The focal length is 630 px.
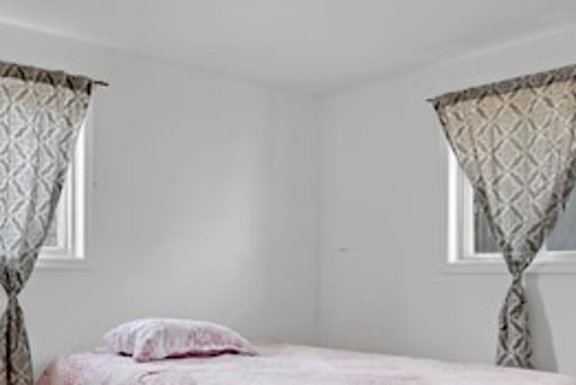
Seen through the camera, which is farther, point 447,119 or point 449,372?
point 447,119

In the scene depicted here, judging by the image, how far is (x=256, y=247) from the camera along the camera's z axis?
13.4ft

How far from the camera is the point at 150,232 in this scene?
348cm

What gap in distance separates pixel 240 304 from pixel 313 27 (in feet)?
5.38

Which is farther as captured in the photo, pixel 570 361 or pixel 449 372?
pixel 570 361

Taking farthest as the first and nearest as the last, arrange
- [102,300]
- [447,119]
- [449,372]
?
[447,119] > [102,300] > [449,372]

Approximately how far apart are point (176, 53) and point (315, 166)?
1378mm

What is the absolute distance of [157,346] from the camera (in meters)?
2.75

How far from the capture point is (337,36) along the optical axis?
3.52 m

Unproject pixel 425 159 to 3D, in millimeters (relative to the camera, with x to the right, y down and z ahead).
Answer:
(749, -168, 4054)

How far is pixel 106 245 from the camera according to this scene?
3.25 metres

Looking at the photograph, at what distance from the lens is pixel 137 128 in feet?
11.5

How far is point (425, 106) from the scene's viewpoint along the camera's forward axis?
4106 millimetres

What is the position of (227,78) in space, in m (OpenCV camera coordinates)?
(-0.40, -0.69, 4.05)

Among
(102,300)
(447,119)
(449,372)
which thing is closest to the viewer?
(449,372)

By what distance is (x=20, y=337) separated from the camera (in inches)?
106

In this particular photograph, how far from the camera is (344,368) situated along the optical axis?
270cm

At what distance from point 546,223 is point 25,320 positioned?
2.58 meters

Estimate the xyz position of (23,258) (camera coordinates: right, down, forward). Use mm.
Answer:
(-1244, 300, 2783)

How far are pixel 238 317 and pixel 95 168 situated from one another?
1.32 metres

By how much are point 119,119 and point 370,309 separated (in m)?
1.96

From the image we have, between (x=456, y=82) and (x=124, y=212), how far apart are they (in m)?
2.01
